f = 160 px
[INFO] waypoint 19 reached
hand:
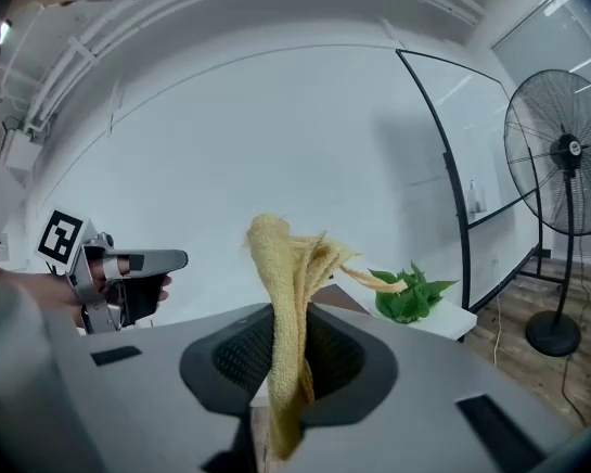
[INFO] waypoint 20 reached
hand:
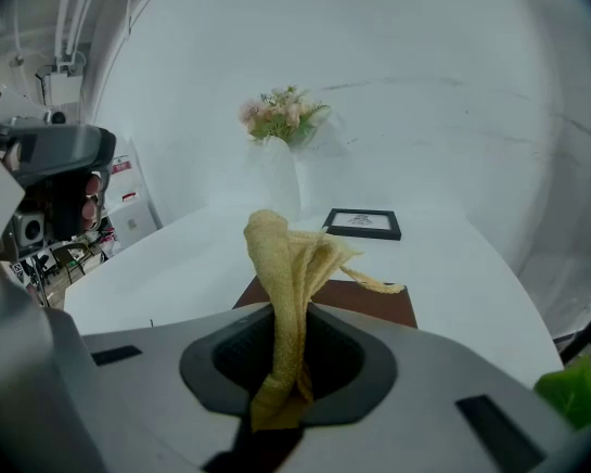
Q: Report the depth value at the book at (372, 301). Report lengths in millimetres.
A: 138mm
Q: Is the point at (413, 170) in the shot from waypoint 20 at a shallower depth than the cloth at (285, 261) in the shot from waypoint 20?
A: nope
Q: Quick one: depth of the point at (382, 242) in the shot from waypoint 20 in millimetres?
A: 283mm
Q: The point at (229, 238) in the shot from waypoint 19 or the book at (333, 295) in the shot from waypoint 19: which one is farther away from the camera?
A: the point at (229, 238) in the shot from waypoint 19
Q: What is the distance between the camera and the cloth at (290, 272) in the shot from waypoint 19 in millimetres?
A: 103mm
